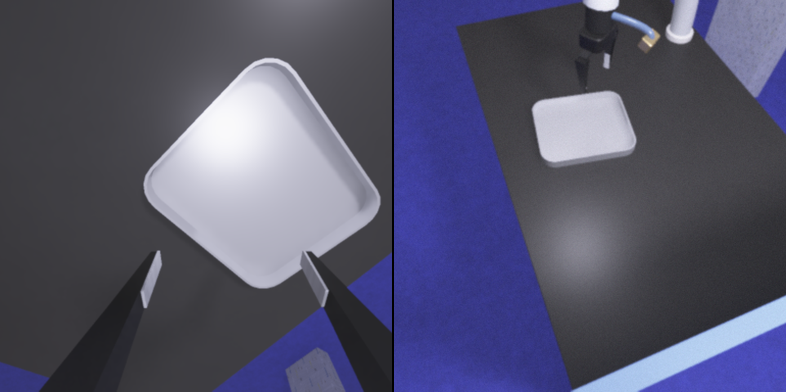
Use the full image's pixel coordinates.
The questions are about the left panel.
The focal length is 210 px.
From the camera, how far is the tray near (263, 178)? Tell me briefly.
Approximately 26.9 centimeters.
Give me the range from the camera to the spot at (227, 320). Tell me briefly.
About 38.2 centimeters.
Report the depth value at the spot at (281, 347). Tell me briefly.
166.1 centimeters from the camera.
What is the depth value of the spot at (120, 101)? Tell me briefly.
Roughly 25.0 centimeters.
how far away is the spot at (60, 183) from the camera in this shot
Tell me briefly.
Roughly 29.6 centimeters.
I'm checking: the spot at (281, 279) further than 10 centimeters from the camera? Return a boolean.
true
